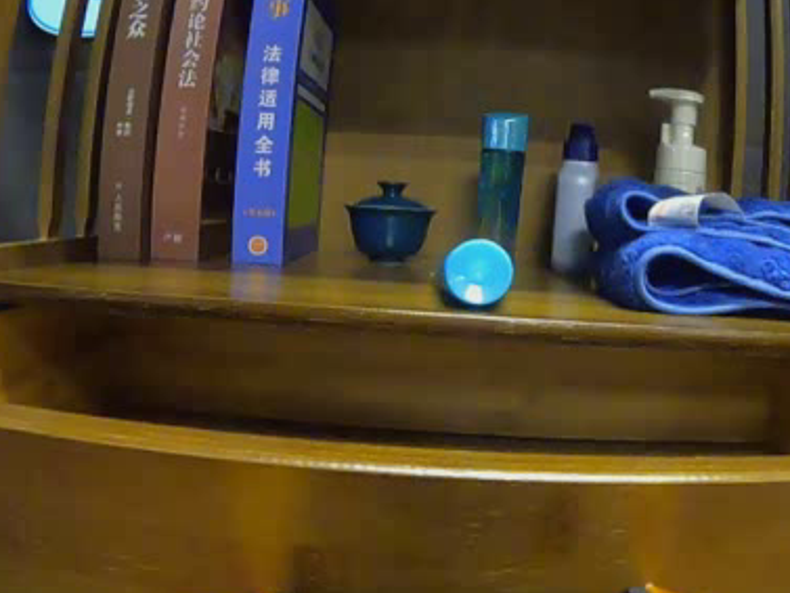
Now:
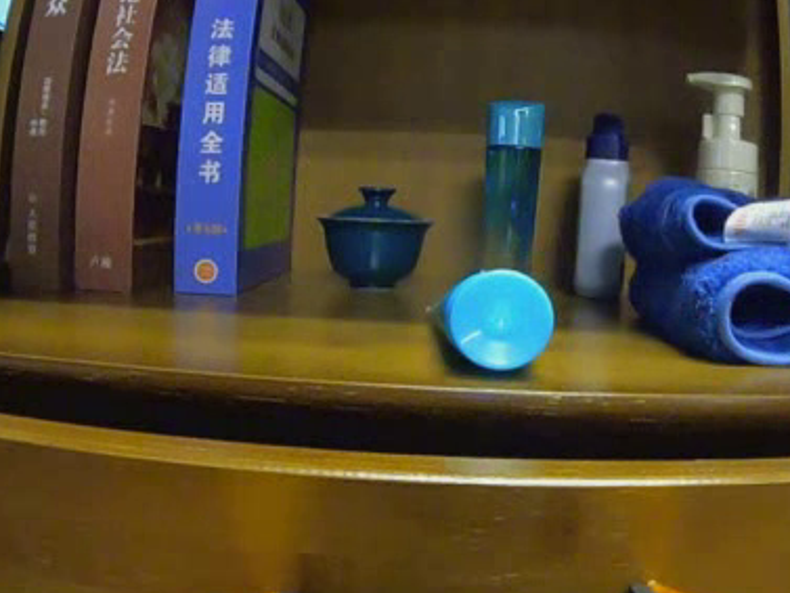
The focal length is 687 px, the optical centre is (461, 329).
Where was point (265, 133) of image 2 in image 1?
[303, 136]
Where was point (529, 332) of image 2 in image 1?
[497, 280]
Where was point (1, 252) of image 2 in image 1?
[91, 228]
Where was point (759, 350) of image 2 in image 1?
[669, 304]
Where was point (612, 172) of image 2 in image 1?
[584, 172]
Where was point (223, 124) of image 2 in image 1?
[273, 130]
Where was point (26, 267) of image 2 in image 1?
[112, 240]
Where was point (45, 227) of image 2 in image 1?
[128, 209]
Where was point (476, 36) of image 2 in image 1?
[476, 54]
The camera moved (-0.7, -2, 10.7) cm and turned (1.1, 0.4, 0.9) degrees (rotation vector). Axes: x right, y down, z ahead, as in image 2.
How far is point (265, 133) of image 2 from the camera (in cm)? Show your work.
Same point in image 1: (303, 136)
Lens distortion: too large to triangulate
Depth: about 39.9 cm
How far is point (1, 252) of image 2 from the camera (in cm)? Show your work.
Same point in image 1: (91, 228)
Lens distortion: too large to triangulate
Depth: about 32.3 cm
